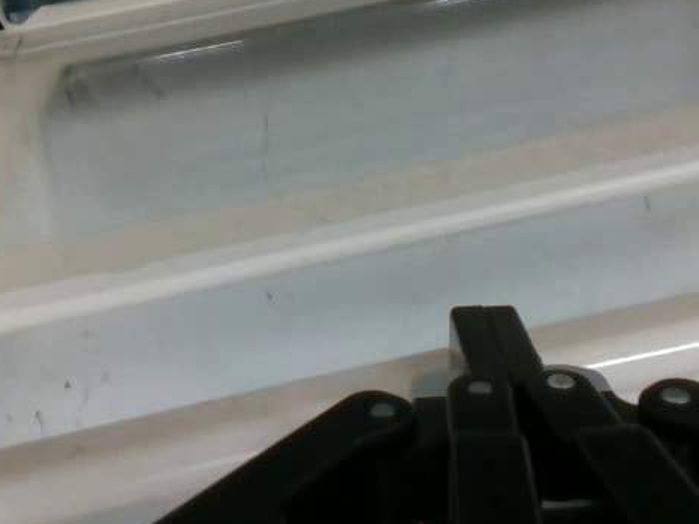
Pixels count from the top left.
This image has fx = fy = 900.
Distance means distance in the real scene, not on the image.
Between point (x=80, y=162) and point (x=392, y=65), the distance is 14.7 centimeters.
Between point (x=132, y=45) and point (x=365, y=430), the distance is 32.3 centimeters.
Between point (x=225, y=60) and point (x=597, y=454), the distance is 33.6 centimeters.
In this image, the depth of point (x=365, y=430) is roughly 13.7 centimeters.
The depth of point (x=597, y=454) is 12.0 centimeters.
The distance from the camera to point (x=225, y=60) is 42.0 centimeters.
The distance from the camera to point (x=322, y=18) is 42.3 centimeters.
